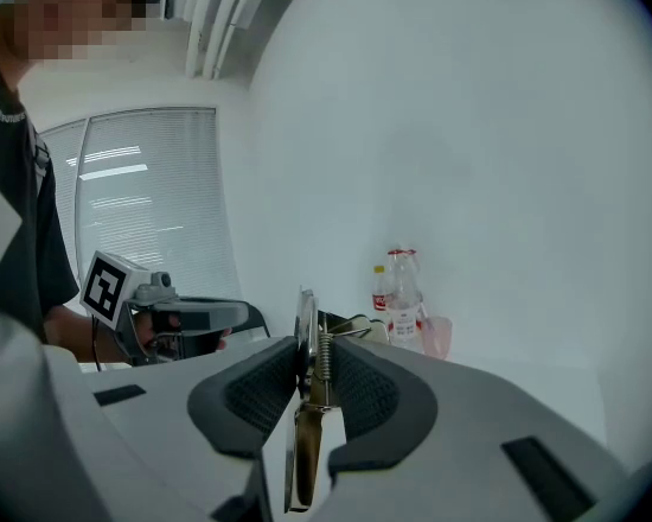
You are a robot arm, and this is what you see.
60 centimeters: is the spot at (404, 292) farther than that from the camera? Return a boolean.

False

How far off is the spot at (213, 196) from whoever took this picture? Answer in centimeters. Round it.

~112 centimeters

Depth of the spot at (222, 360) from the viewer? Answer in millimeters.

~64 millimeters

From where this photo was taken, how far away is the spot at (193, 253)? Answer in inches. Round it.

~42 inches

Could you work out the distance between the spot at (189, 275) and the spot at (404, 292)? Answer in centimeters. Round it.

~130 centimeters

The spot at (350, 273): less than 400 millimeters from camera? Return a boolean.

False

